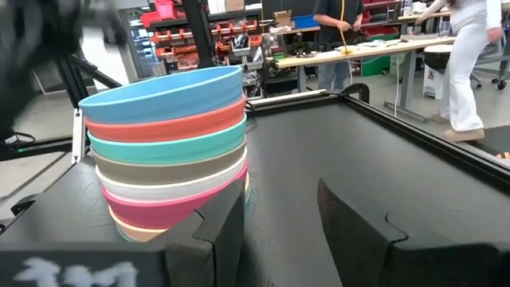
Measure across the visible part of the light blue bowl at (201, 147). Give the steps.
True size ≈ 12.5 cm
Edges: (96, 152), (244, 136)
Apparent size = √((244 − 96)² + (152 − 136)²) = 149 px
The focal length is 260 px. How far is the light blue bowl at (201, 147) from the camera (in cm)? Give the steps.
Distance = focal length × true size ÷ apparent size = 260 × 12.5 ÷ 149 = 21.8 cm
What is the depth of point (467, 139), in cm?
208.8
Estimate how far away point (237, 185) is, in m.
0.095
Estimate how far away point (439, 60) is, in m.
2.856
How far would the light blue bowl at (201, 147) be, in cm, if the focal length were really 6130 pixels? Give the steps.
Distance = focal length × true size ÷ apparent size = 6130 × 12.5 ÷ 149 = 514.3 cm
